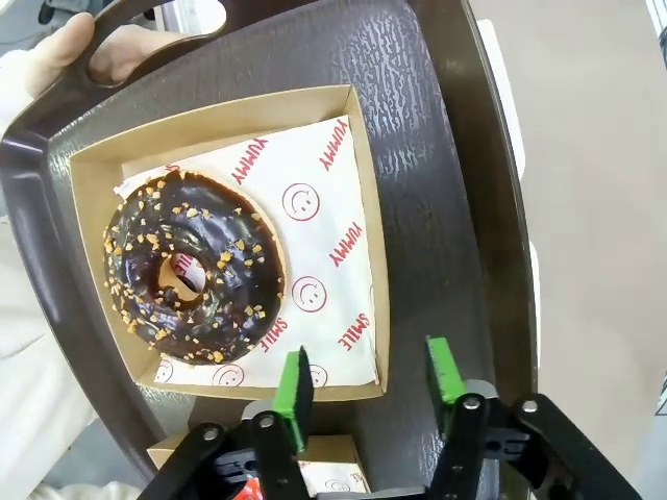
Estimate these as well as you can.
### Compare the point at column 306, row 168 with the point at column 593, row 204: which one is closer to the camera? Tell me briefly.
The closer one is the point at column 306, row 168.

### I'd like the distance from the camera to the point at column 643, row 392. (Unit: millimeters) Tell me briefly.
Approximately 401 mm.

### I need to know if the point at column 592, row 319 is closer than 300 mm to the camera.
no

